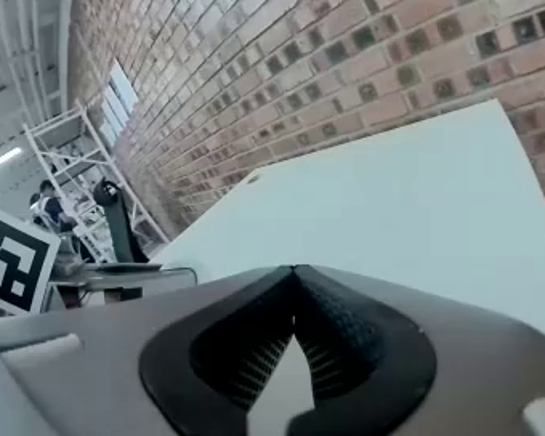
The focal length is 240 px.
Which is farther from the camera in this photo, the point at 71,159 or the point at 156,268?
the point at 71,159

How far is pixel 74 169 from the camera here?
2577 millimetres

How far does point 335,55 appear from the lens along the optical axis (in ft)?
1.529

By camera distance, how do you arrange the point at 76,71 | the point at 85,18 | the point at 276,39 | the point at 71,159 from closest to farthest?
the point at 276,39, the point at 85,18, the point at 76,71, the point at 71,159

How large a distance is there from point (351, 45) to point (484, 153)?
36.7 centimetres

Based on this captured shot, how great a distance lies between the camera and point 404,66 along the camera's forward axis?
0.400 meters

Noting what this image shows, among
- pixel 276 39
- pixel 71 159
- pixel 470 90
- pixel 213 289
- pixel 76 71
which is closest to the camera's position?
pixel 213 289

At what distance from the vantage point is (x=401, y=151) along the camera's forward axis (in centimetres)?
41.4

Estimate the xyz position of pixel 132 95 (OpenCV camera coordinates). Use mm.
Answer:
(-836, -661, 1186)

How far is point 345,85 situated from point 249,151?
1.540 feet

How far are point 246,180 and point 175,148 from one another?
0.609 m

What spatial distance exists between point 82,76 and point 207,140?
1717 millimetres

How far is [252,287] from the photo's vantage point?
9.5 centimetres

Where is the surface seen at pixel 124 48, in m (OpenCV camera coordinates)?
(-0.805, -0.819, 0.956)

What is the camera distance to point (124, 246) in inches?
57.03

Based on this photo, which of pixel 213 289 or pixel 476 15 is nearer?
pixel 213 289

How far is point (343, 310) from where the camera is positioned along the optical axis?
81 mm

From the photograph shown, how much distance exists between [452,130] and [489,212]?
0.760 ft

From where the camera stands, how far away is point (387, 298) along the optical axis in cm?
8.0

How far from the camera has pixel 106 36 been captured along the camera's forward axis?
3.251ft

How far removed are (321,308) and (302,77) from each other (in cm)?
61.6

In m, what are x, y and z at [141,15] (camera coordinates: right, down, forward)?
(-0.590, -0.813, 0.732)

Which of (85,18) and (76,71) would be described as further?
(76,71)
